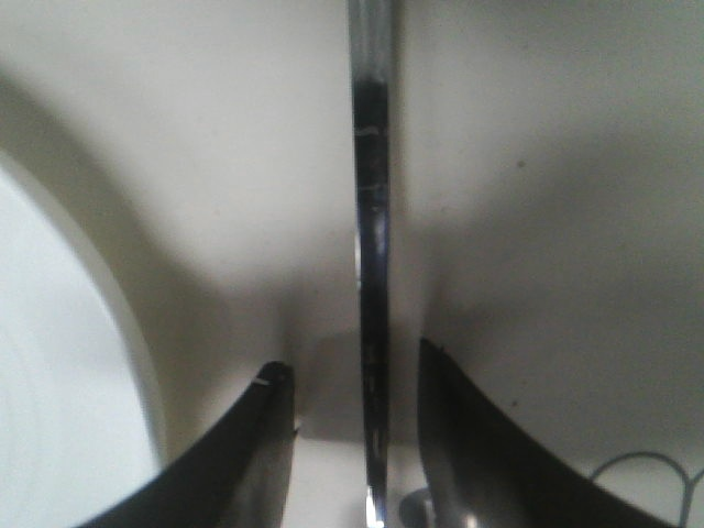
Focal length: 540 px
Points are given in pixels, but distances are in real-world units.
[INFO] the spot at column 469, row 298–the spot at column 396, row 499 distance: 2.2 in
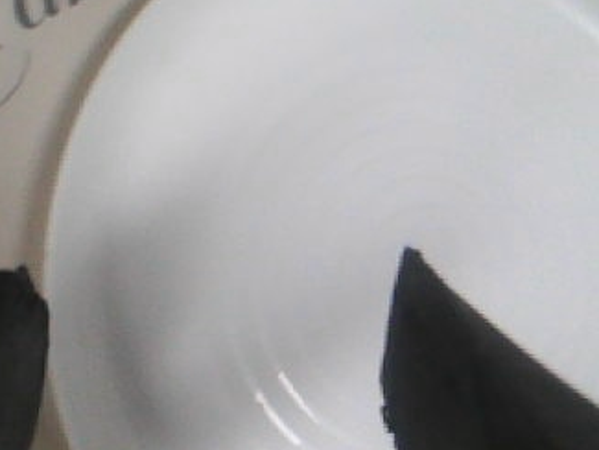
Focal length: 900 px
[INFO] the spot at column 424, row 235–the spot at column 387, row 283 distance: 0.6 in
